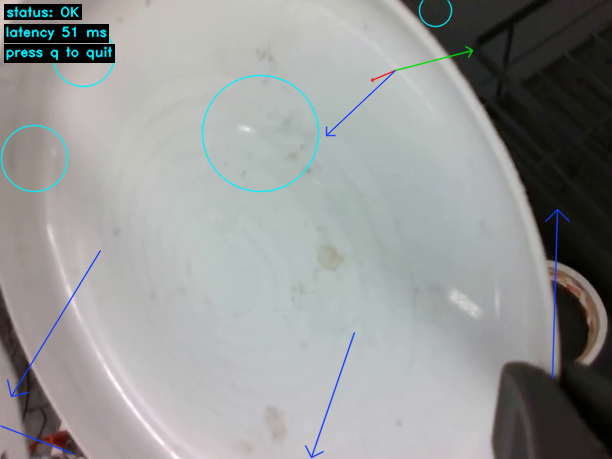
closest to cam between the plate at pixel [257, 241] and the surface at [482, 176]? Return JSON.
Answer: {"answer": "surface at [482, 176]"}
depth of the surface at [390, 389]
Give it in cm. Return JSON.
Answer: {"answer_cm": 15.9}
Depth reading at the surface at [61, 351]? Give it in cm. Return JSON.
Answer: {"answer_cm": 22.4}
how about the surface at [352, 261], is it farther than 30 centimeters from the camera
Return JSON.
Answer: {"answer": false}
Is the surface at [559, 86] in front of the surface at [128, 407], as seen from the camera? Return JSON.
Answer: {"answer": false}
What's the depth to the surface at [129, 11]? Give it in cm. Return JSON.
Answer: {"answer_cm": 17.3}
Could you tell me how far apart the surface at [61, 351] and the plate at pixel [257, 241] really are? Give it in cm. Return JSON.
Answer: {"answer_cm": 9.8}
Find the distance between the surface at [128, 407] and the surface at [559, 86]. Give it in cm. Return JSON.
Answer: {"answer_cm": 43.3}
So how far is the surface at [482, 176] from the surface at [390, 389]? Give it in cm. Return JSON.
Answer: {"answer_cm": 6.6}
